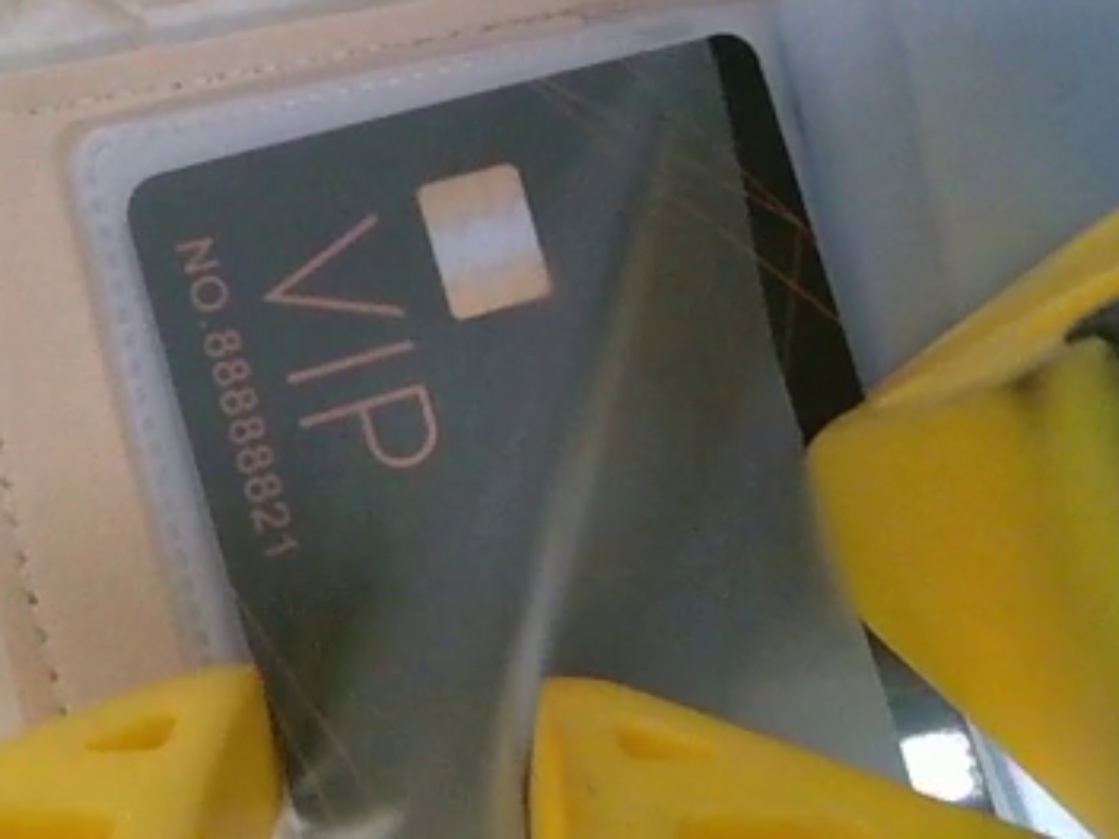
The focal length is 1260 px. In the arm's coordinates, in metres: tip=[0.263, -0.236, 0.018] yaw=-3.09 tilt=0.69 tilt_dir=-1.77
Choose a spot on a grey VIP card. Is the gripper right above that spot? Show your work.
Grey VIP card: pixel (507, 351)
Spot straight below the gripper: (387, 730)
Error right in the image ≈ 0.010 m
Error up in the image ≈ 0.030 m
Image right, in the arm's axes = (cos(yaw), sin(yaw)) = (cos(-3.09), sin(-3.09)) = (-0.999, -0.052)
Image up, in the arm's axes = (-sin(yaw), cos(yaw)) = (0.052, -0.999)
Move = error right × image right + error up × image up = 0.010 × (-0.999, -0.052) + 0.030 × (0.052, -0.999) = (-0.008, -0.030) m
New position = tip + move = (0.263, -0.236) + (-0.008, -0.030) = (0.255, -0.266) m
Length of the move = √((-0.008)² + (-0.030)²) = 0.031 m
Lined up (within 0.02 m)? 0.031 ≥ 0.02, so no
